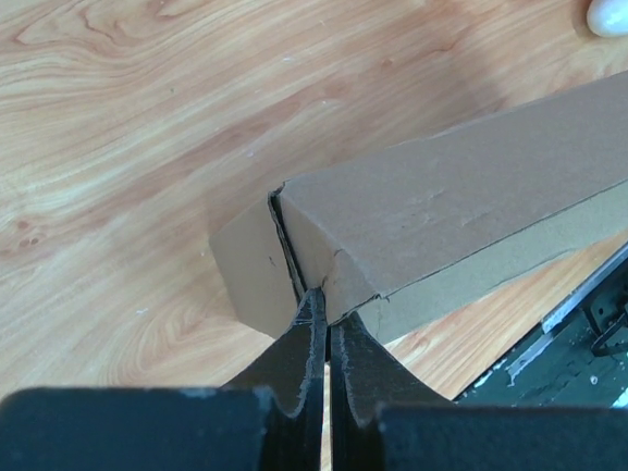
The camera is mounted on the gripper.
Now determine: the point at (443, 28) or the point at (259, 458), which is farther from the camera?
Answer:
the point at (443, 28)
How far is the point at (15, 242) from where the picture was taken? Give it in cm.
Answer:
28.2 cm
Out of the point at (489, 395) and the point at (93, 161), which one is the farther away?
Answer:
the point at (489, 395)
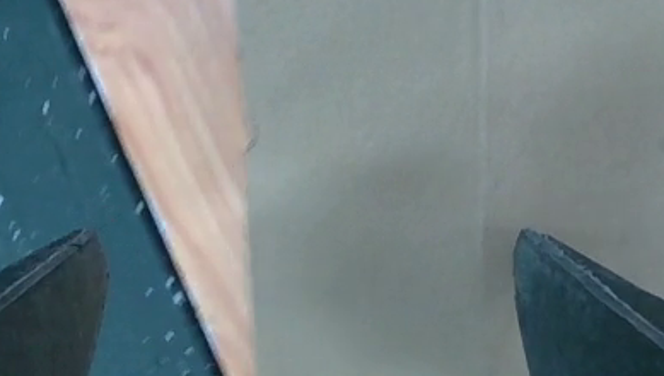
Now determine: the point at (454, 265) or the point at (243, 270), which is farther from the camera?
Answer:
the point at (243, 270)
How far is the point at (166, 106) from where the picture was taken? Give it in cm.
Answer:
22.6 cm
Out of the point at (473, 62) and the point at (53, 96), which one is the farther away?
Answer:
the point at (53, 96)
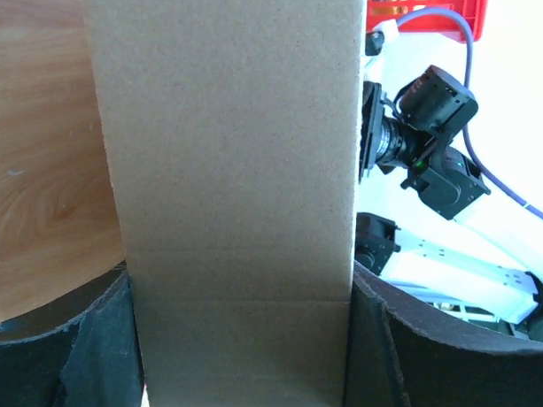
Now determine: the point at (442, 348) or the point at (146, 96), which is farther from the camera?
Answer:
the point at (146, 96)
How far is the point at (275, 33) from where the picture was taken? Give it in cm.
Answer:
8.1 cm
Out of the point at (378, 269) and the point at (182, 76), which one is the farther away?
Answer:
the point at (378, 269)
